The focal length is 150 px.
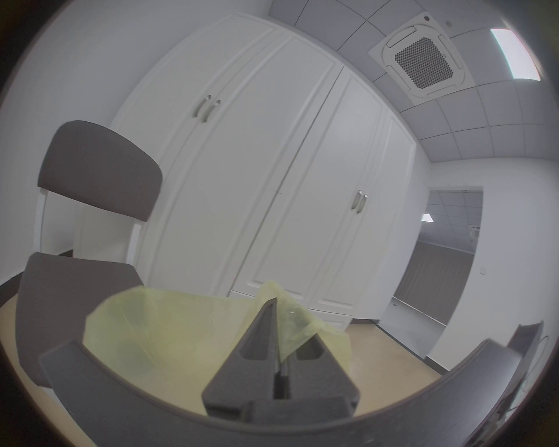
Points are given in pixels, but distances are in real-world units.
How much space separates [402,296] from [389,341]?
461.2cm

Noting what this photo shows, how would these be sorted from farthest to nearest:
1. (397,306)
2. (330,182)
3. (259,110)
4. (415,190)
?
(397,306) → (415,190) → (330,182) → (259,110)

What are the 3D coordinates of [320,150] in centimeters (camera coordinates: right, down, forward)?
(18.2, -32.2, 60.9)

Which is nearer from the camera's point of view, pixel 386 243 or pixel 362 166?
pixel 362 166

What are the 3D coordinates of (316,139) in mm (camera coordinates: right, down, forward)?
(162, -371, 596)

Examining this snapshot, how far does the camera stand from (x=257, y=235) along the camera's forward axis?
0.582m

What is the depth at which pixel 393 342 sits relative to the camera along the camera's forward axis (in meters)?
1.374

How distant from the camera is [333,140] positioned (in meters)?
0.620

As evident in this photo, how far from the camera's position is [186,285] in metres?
0.523

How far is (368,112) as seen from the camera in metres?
0.660

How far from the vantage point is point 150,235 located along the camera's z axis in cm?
46.1

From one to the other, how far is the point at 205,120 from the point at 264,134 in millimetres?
229

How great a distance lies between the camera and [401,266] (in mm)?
1854

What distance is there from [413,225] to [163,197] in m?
2.796

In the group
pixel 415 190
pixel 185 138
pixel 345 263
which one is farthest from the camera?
pixel 415 190

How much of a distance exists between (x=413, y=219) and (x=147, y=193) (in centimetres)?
281.5

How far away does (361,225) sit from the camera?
0.735 m

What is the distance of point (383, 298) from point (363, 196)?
6.587ft

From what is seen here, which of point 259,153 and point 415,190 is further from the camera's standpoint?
point 415,190

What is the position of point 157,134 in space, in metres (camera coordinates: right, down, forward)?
(-0.458, -0.335, 0.414)

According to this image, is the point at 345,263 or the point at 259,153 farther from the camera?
the point at 345,263

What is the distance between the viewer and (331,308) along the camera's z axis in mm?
761

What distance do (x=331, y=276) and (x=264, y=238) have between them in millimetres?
410
